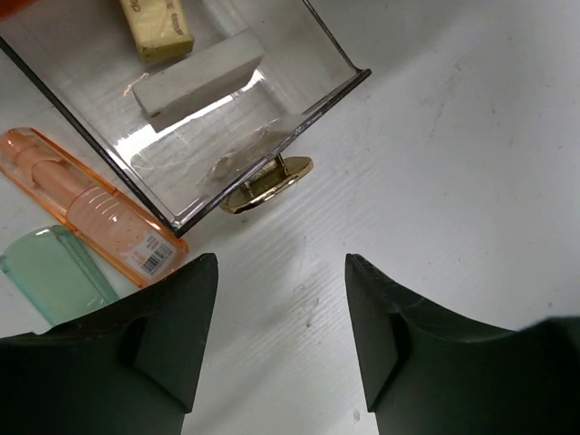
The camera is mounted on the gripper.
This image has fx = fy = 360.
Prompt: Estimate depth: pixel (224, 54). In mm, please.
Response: 146mm

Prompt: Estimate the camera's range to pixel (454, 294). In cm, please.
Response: 21.0cm

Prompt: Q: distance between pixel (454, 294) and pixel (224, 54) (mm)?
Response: 179mm

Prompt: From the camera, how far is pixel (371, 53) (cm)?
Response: 19.0cm

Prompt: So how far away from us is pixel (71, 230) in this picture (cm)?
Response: 14.4cm

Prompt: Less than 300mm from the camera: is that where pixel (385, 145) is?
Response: yep

